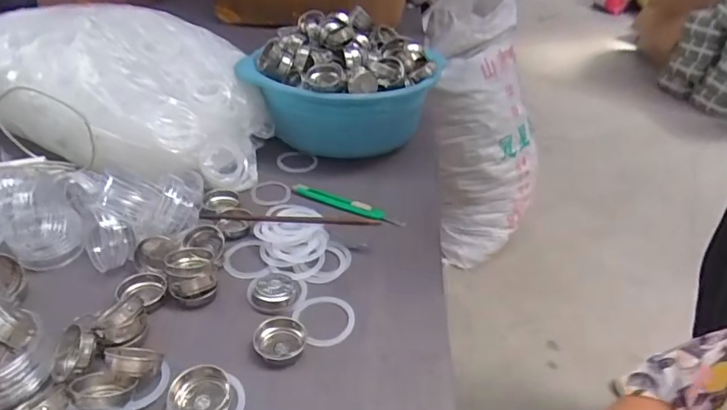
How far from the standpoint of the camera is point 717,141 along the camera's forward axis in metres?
2.251

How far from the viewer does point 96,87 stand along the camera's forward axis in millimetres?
575

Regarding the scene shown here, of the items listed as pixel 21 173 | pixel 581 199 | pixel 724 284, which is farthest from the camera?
pixel 581 199

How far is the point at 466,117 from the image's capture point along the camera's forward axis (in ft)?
4.674

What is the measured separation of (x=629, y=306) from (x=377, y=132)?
4.119 feet

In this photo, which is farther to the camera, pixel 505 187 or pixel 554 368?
pixel 505 187

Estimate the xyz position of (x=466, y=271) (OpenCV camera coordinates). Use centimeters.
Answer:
(34.1, 21.9, 159.4)

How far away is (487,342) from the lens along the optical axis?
1.355 m

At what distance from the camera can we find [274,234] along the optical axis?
511mm

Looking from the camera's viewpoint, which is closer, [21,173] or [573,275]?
[21,173]

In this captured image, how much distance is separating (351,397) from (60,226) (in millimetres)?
358

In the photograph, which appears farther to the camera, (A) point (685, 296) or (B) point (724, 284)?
(A) point (685, 296)

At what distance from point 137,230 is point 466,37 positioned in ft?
3.751

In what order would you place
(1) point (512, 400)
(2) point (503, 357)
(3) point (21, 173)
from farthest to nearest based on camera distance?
(2) point (503, 357) > (1) point (512, 400) > (3) point (21, 173)

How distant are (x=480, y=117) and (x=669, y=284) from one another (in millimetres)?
872

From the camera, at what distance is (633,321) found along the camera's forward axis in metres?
1.467

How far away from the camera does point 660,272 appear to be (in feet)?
5.440

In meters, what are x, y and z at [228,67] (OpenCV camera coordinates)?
(-0.188, -0.191, 0.661)

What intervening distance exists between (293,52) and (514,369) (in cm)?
103.7

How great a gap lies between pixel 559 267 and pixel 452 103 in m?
0.662

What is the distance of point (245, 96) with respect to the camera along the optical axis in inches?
25.74

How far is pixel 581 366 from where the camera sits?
1339 millimetres

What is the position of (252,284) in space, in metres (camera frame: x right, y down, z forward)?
(-0.111, 0.079, 0.476)
